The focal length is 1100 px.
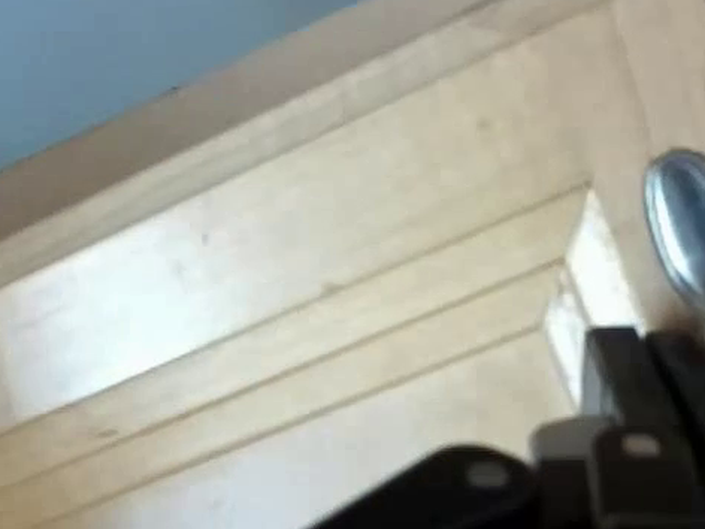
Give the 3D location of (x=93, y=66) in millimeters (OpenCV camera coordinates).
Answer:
(-139, -107, 618)

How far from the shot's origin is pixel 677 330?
171 millimetres

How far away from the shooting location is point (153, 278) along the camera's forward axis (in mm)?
206

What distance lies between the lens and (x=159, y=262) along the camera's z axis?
0.206 meters

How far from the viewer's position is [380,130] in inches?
7.66

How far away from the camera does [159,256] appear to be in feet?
0.674

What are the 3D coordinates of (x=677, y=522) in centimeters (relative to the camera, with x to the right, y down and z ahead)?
(3.1, 2.5, 10.3)

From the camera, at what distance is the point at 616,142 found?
18.2 centimetres

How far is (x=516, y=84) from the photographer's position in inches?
7.39

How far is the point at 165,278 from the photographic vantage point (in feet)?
0.674

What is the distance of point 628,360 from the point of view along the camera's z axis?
152 mm

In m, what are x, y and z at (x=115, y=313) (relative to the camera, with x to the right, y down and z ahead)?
(-0.043, 0.009, 0.208)
